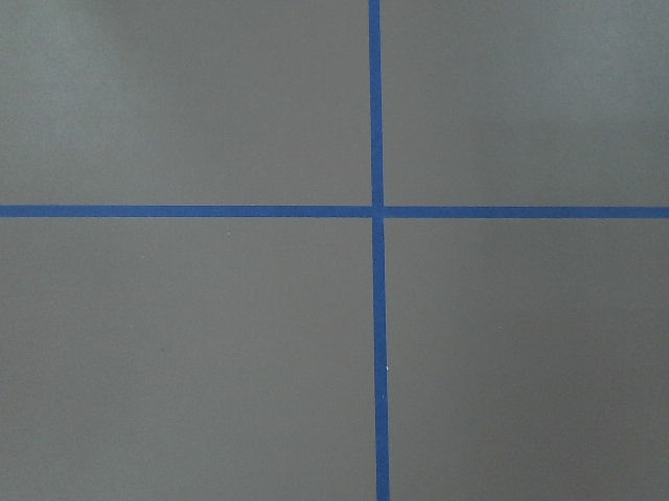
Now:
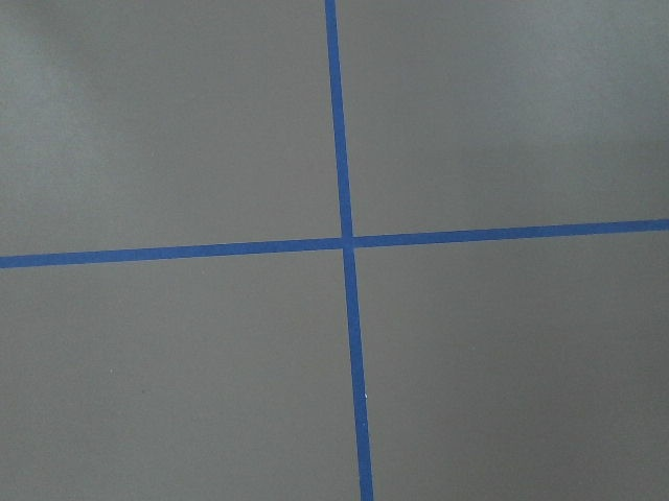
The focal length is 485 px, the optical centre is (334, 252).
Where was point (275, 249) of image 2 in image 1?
[303, 215]
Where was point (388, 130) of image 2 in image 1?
[426, 99]
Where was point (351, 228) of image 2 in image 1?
[382, 197]
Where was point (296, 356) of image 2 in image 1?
[318, 324]
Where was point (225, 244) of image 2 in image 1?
[252, 206]
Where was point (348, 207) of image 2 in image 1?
[380, 175]
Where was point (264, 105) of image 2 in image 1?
[300, 66]
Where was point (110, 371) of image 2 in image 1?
[130, 326]
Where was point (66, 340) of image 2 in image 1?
[87, 293]
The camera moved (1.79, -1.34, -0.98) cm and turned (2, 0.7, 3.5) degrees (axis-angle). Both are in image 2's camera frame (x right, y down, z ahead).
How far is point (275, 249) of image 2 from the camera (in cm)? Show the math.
Same point in image 1: (303, 215)
Lens distortion: small
Corrected for the turn = (303, 215) rotated by (-2, -0.7, -3.5) degrees = (295, 234)
Parallax in x = 295 - 275 = 20 px
Pixels from centre = 295 - 334 = -39 px
Depth = (focal length * move right - pixels from centre * move ahead) / parallax = (485 * 1.79 - (-39) * (-0.98)) / 20 = (868.15 - 38.22) / 20 = 829.93 / 20 = 41.5 cm
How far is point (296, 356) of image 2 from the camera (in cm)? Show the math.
Same point in image 1: (318, 324)
Lens distortion: small
Corrected for the turn = (318, 324) rotated by (-2, -0.7, -3.5) degrees = (317, 342)
Parallax in x = 317 - 296 = 21 px
Pixels from centre = 317 - 334 = -17 px
Depth = (focal length * move right - pixels from centre * move ahead) / parallax = (485 * 1.79 - (-17) * (-0.98)) / 21 = (868.15 - 16.66) / 21 = 851.49 / 21 = 40.5 cm
